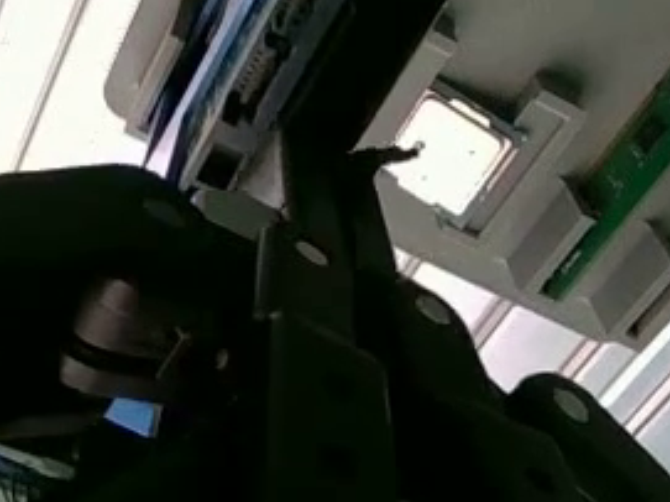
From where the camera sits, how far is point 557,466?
0.328ft

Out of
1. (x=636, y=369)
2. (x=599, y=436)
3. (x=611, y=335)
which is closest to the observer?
(x=599, y=436)

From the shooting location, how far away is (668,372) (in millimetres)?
385

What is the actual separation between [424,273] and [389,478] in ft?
0.891

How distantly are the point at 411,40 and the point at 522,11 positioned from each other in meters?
0.162

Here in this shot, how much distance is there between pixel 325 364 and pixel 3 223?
36mm

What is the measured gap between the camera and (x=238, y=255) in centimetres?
11.7

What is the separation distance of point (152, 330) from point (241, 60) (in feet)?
0.204

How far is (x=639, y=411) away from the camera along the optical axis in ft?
1.297

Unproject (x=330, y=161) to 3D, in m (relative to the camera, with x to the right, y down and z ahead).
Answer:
(-0.001, -0.014, 0.152)

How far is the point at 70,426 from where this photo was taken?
0.342 ft

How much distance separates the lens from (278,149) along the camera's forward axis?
153 mm

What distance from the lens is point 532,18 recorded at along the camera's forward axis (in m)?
0.301

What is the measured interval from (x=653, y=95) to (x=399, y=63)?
0.612 feet

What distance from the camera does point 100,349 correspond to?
106mm

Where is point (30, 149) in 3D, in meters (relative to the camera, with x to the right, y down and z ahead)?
(-0.104, -0.035, 0.325)

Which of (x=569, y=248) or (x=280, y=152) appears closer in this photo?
(x=280, y=152)

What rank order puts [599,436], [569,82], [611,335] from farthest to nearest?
[611,335] → [569,82] → [599,436]

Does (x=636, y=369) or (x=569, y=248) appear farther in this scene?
(x=636, y=369)

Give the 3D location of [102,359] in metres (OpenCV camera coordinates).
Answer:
(-0.026, 0.012, 0.106)

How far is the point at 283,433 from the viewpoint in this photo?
83 mm

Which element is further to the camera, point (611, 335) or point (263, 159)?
point (611, 335)
